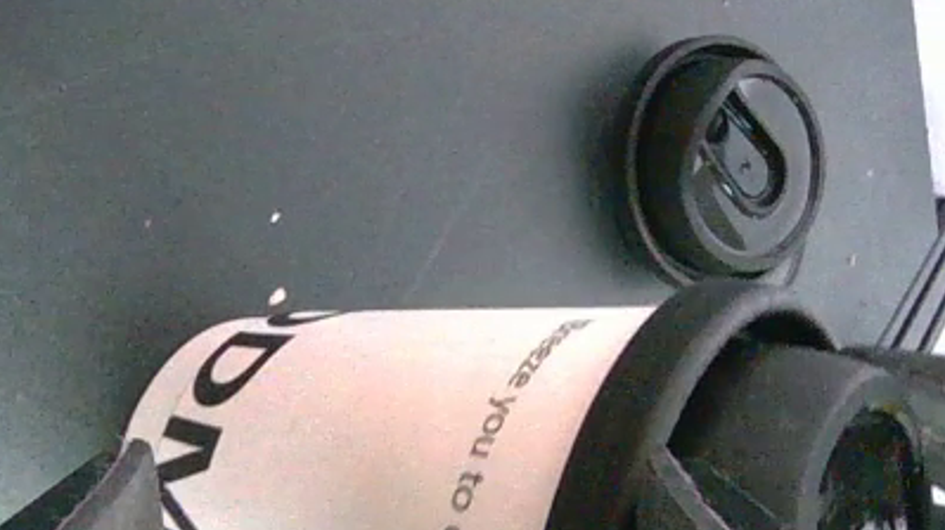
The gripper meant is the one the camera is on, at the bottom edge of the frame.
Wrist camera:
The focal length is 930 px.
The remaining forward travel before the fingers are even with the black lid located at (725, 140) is 8.3 inches.
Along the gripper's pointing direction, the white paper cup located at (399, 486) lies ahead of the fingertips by 0.6 inches.
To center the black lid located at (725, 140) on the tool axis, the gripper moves 4.1 inches right and 1.8 inches down.
